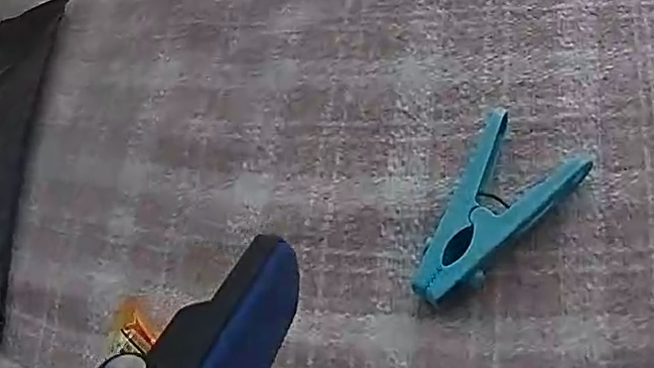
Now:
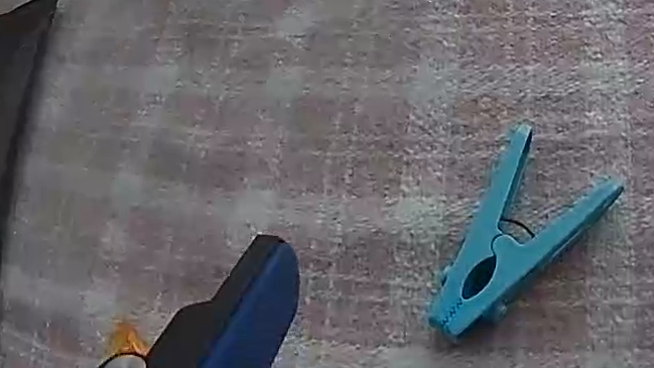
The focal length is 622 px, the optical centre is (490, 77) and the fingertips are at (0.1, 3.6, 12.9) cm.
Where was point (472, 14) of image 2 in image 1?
[453, 9]
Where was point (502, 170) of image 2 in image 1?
[480, 150]
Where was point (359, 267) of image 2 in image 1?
[349, 242]
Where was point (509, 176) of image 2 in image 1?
[486, 155]
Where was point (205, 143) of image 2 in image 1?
[206, 132]
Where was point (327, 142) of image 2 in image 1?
[319, 129]
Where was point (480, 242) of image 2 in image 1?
[458, 215]
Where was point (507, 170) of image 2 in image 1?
[484, 150]
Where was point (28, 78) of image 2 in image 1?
[39, 77]
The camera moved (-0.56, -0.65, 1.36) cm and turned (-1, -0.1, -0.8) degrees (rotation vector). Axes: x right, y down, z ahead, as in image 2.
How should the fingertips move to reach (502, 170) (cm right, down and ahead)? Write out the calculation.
Same point in image 1: (480, 150)
Lens distortion: small
Corrected for the turn = (480, 150) rotated by (1, 0.1, 0.8) degrees = (480, 139)
Disparity in y = 139 - 170 = -31 px
Pixels from centre = 139 - 77 = 62 px
Depth = (focal length × move down - pixels from centre × move ahead) / disparity = (622 × (-0.65) - 62 × 1.36) / (-31) = (-404.3 - 84.32) / (-31) = -488.62 / (-31) = 15.8 cm
Right of the camera = (x - centre x) × depth / focal length = (502 - 490) × 15.8 / 622 = 0.3 cm
Down from the camera = (y - centre y) × depth / focal length = (170 - 77) × 15.8 / 622 = 2.4 cm
From the fingertips = (right, down, depth) - fingertips = (0.3, 2.4, 15.8) - (0.1, 3.6, 12.9) = (0.2, -1.2, 2.9) cm
Is that point where the fingertips would close? no
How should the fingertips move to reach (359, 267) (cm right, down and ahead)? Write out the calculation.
Same point in image 1: (349, 242)
Lens distortion: small
Corrected for the turn = (349, 242) rotated by (1, 0.1, 0.8) degrees = (349, 228)
Disparity in y = 228 - 267 = -39 px
Pixels from centre = 228 - 77 = 151 px
Depth = (focal length × move down - pixels from centre × move ahead) / disparity = (622 × (-0.65) - 151 × 1.36) / (-39) = (-404.3 - 205.36) / (-39) = -609.66 / (-39) = 15.6 cm
Right of the camera ≈ -3.5 cm
Down from the camera ≈ 5.0 cm
From the fingertips = (right, down, depth) - fingertips = (-3.5, 5.0, 15.6) - (0.1, 3.6, 12.9) = (-3.6, 1.4, 2.7) cm
Is that point where the fingertips would close? no
